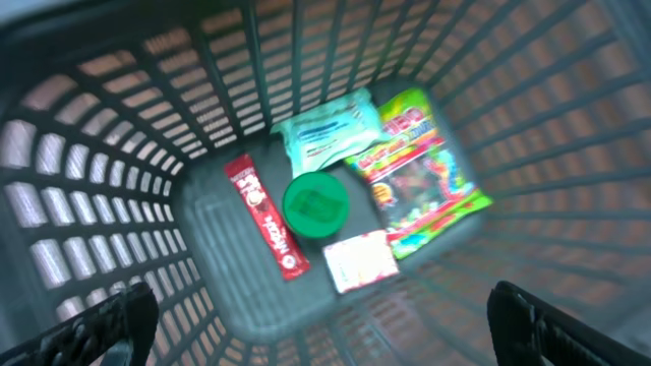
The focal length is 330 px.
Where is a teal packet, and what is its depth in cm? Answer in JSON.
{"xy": [331, 132], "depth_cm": 39.0}
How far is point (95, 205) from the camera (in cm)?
23.5
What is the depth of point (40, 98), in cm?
18.6
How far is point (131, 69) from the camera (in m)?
0.210
